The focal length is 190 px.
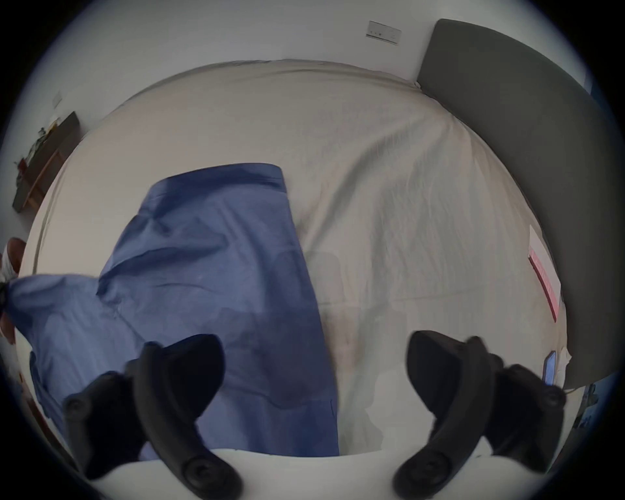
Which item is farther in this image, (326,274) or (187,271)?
(187,271)

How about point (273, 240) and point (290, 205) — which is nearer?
point (273, 240)

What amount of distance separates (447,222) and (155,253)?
1.173 ft

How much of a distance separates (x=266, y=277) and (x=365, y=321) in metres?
0.082

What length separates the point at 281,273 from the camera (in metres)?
0.137

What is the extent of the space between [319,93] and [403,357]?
0.481 metres

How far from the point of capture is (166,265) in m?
0.178

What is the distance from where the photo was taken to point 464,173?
0.246 metres

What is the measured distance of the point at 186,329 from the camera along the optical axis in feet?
0.506

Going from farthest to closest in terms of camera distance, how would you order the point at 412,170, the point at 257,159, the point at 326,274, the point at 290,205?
the point at 412,170 > the point at 257,159 > the point at 290,205 > the point at 326,274

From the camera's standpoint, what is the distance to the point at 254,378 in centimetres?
10.3

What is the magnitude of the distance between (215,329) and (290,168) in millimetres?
189

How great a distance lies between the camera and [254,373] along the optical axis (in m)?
0.105

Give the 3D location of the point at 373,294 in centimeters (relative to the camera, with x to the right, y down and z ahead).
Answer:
(5.0, 3.5, 14.1)

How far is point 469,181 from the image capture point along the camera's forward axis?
23.9cm

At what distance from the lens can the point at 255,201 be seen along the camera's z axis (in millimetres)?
164

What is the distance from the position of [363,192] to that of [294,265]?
4.36 inches

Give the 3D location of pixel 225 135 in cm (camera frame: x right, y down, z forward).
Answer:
(-12.7, -16.9, 22.0)

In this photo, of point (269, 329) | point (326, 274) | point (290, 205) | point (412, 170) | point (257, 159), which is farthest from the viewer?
point (412, 170)

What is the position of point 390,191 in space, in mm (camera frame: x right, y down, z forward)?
(89, -67, 193)

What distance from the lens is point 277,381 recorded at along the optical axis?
0.343ft

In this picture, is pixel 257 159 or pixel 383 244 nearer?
pixel 383 244

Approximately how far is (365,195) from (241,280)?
0.479 ft
